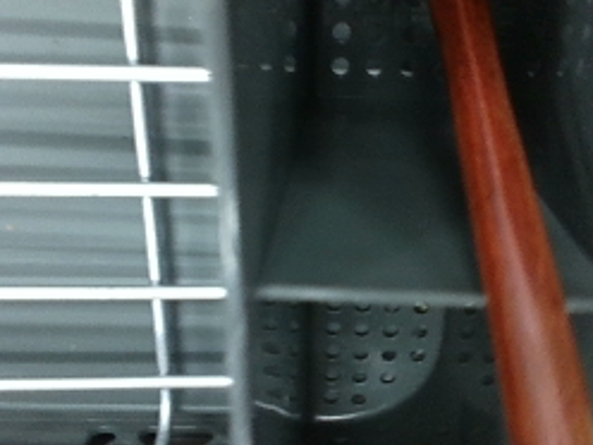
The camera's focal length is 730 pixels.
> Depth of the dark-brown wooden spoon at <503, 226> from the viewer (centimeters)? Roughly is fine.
Somewhere near 9 cm.
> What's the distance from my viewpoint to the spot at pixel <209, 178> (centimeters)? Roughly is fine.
The camera is 20 cm from the spot at pixel <209, 178>.
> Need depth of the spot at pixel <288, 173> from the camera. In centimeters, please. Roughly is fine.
The depth is 13 cm.
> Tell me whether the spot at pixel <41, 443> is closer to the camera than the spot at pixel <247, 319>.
no
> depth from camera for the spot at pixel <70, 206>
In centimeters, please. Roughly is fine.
Maybe 21 cm.
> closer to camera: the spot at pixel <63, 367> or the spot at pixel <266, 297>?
I'd say the spot at pixel <266, 297>.
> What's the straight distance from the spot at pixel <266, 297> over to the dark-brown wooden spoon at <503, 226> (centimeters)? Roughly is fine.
Approximately 3 cm.
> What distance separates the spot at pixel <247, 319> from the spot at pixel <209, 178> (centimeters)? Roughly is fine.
~12 cm
